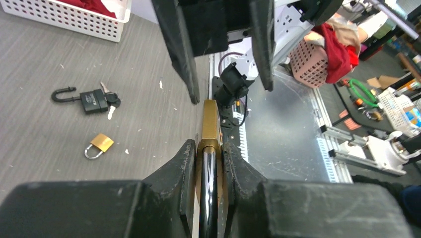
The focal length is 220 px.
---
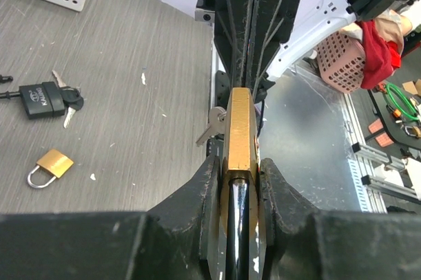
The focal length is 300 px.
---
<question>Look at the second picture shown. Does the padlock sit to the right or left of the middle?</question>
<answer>left</answer>
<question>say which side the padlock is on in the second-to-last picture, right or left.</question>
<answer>left</answer>
